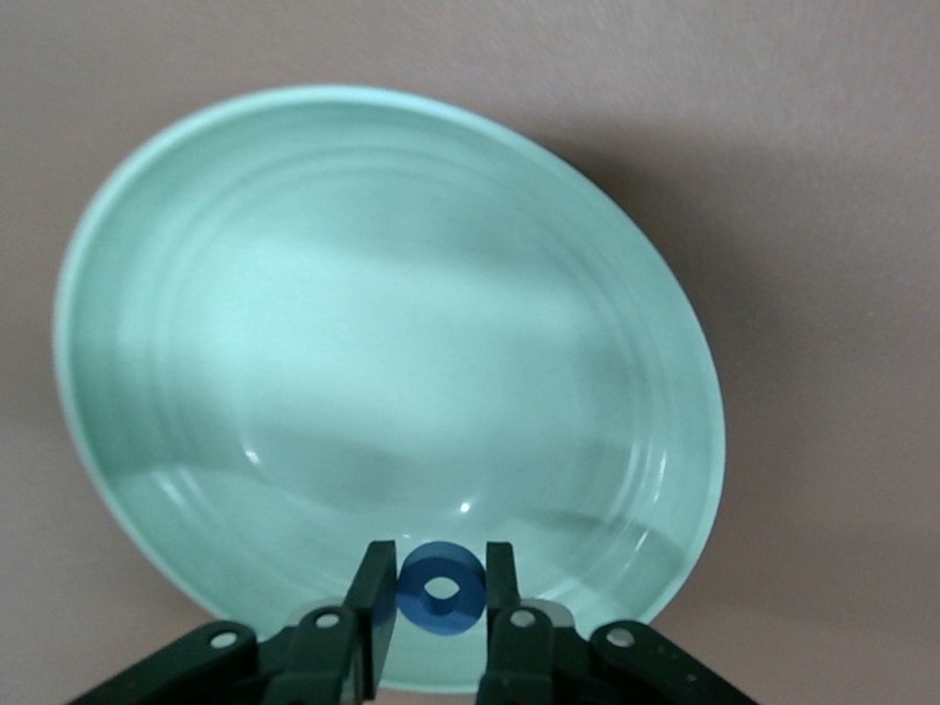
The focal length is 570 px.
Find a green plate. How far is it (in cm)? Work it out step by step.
Pixel: (354, 319)
Opposite edges: (56, 361), (710, 358)
Size in the image = √((710 − 56)² + (361 − 358)²) = 654 px
Real size ≈ 18.6 cm
Distance = focal length × real size ÷ size in the image = 570 × 18.6 ÷ 654 = 16.2 cm
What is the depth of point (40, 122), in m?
0.170
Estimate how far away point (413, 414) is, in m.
0.183
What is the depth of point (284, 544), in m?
0.210
